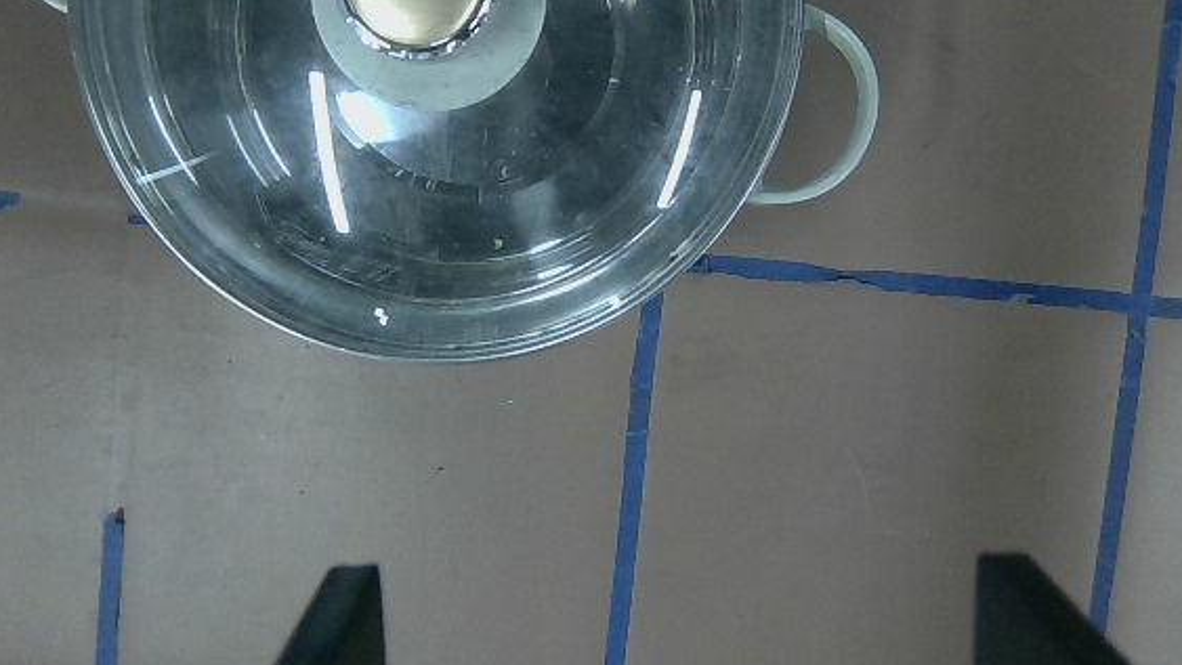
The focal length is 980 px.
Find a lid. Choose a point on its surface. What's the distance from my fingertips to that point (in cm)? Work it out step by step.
Where the fingertips would meet: at (672, 580), depth ≈ 16.0 cm
Lid: at (557, 145), depth ≈ 41.1 cm
Forward = object depth - fingertip depth = 41.1 - 16.0 = 25.1 cm
Right of the fingertips ≈ -3.0 cm
Down from the fingertips ≈ -9.3 cm
Straight-line distance = sqrt(forward^2 + right^2 + down^2) = sqrt(25.1^2 + (-3.0)^2 + (-9.3)^2) = 26.9 cm
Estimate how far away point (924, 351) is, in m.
0.471
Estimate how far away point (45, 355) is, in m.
0.462
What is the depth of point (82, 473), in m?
0.466
